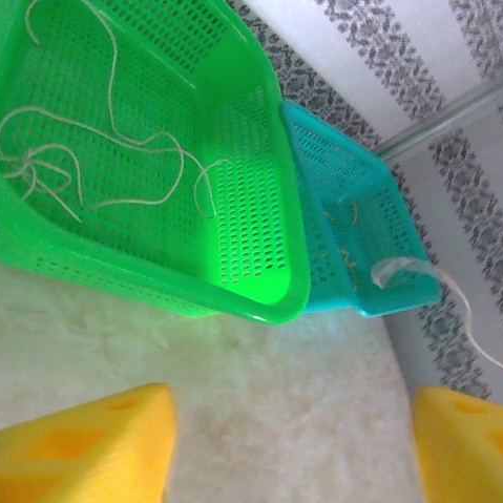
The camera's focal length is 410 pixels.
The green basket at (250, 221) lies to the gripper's left.
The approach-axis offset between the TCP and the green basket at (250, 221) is 12 inches.
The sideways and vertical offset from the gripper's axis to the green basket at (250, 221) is 2 inches to the left and 3 inches down.
